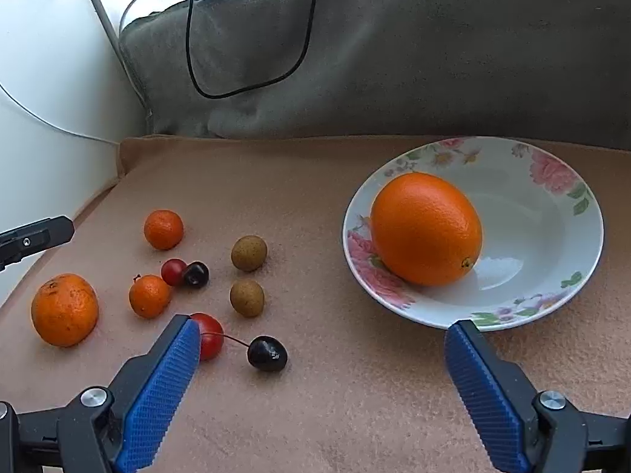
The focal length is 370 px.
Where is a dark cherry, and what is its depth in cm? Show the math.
Location: (267, 353)
Edge pixels: (247, 353), (287, 353)
Span in pixels = 287 - 247 = 40 px
Physical span ≈ 2.4 cm
Depth = focal length × physical span / span in pixels = 370 × 2.4 / 40 = 22.2 cm
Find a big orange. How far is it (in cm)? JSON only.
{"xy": [426, 228], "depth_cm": 20.1}
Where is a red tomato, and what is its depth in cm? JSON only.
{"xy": [211, 343], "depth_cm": 23.4}
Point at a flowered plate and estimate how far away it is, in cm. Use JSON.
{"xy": [540, 217], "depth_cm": 23.4}
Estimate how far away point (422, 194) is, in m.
0.210
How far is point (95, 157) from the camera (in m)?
0.479
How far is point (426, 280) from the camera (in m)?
0.210
